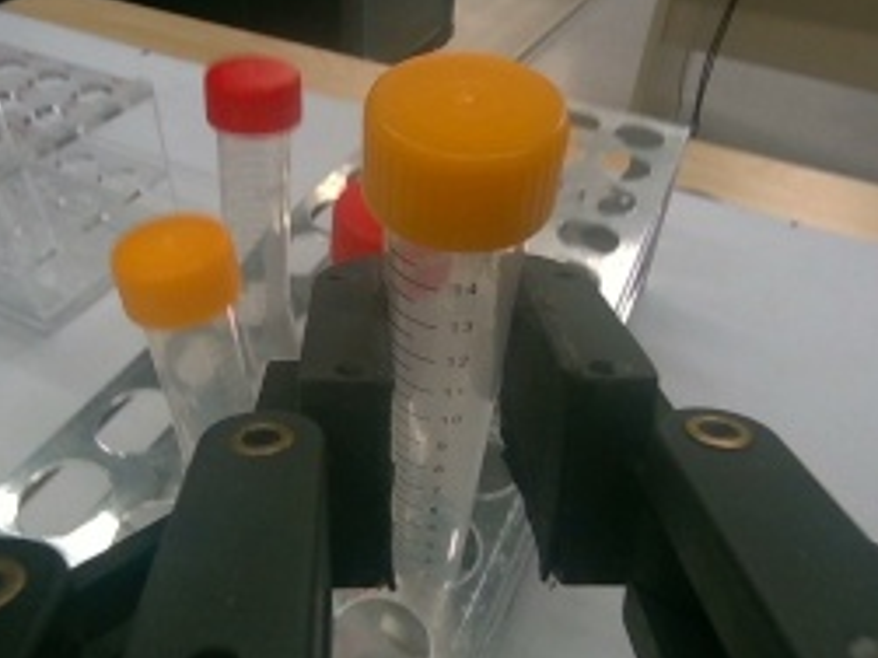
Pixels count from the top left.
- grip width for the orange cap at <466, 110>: 0.7 inches
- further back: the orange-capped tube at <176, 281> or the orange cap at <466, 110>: The orange-capped tube
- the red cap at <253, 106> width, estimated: 0.8 inches
